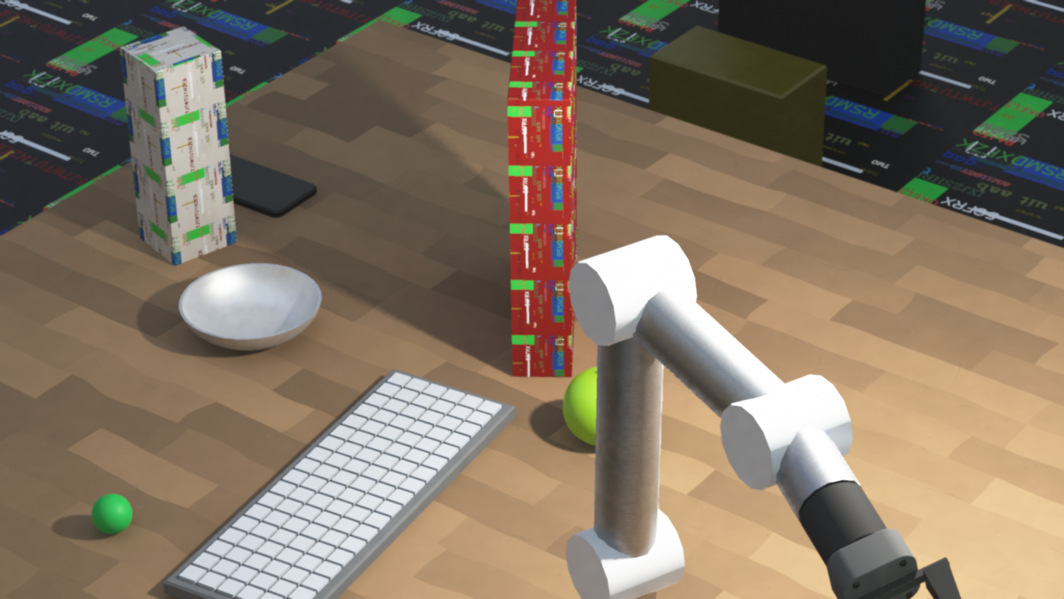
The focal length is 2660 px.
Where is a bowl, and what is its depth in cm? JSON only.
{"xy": [250, 305], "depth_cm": 255.3}
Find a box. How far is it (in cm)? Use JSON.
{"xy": [543, 186], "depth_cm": 234.3}
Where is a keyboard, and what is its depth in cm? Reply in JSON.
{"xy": [346, 495], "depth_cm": 227.2}
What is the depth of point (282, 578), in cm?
217.8
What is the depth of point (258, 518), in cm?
224.6
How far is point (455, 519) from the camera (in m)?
2.269
